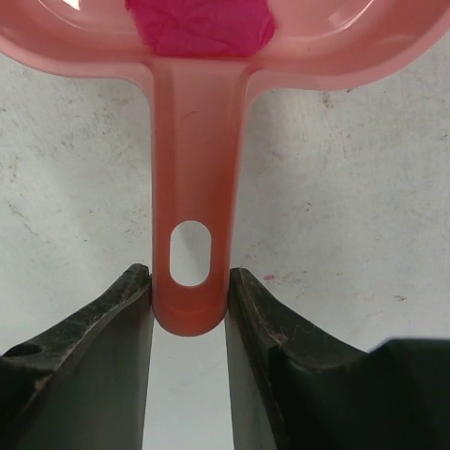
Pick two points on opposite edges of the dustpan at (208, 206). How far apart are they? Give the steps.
True span ≈ 8.6 cm
Edge pixels: (208, 58), (208, 331)
Apparent span = 331 − 58 = 273 px
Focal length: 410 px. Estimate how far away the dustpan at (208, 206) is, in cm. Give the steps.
Depth = focal length × true span / apparent span = 410 × 8.6 / 273 = 12.9 cm
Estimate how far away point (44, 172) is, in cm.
16.9
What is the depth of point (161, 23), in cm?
12.4
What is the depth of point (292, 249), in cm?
19.6
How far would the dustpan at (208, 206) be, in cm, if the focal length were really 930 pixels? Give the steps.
Depth = focal length × true span / apparent span = 930 × 8.6 / 273 = 29.3 cm
